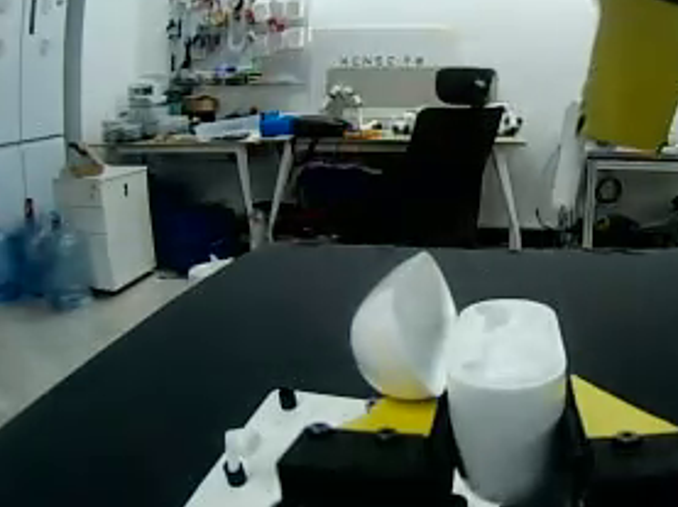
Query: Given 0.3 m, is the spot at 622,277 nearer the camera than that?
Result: No
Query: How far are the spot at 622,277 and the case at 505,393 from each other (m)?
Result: Approx. 0.53 m
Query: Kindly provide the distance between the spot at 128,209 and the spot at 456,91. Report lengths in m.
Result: Approx. 1.84 m
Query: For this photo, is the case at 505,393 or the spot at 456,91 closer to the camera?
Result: The case at 505,393
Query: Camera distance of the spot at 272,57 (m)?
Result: Approx. 3.19 m
